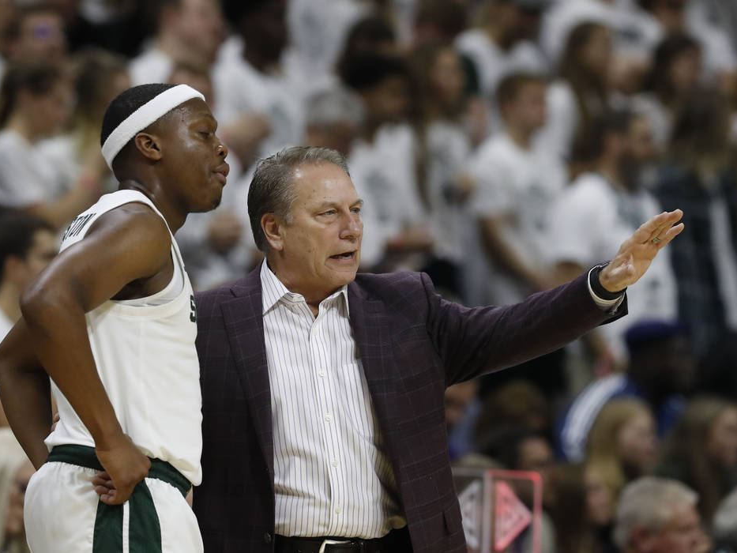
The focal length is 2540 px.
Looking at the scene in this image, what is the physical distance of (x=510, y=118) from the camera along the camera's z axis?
679 inches

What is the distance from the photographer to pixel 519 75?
56.6 ft

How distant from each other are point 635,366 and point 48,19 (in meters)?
4.09

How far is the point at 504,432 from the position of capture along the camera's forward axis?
12448 mm

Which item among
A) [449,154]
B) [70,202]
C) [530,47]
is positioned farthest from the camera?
[530,47]

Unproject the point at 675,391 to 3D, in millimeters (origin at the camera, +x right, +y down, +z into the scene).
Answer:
(1871, 700, 15498)

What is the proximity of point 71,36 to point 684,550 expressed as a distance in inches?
292

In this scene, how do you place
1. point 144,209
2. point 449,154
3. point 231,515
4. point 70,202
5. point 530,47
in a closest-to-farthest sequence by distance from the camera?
point 144,209 → point 231,515 → point 70,202 → point 449,154 → point 530,47

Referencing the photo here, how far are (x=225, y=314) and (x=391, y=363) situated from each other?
52cm

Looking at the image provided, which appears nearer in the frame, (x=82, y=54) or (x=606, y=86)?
(x=82, y=54)

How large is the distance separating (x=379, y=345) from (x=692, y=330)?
9.93 meters

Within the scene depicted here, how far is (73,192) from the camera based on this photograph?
13.1 metres

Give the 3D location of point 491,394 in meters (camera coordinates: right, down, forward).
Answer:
(0.70, 0.67, 14.39)

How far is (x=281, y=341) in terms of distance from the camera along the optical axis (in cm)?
740

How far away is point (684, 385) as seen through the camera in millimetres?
15530

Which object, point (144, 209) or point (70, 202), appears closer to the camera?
point (144, 209)

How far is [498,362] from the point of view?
727cm

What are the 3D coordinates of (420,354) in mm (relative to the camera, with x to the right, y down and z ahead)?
(151, 225, 7352)

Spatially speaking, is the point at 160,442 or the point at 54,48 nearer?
the point at 160,442

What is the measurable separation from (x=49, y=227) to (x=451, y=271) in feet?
15.8

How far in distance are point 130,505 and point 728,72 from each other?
1732 cm

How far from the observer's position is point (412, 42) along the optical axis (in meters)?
19.3

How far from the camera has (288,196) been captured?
24.5 ft
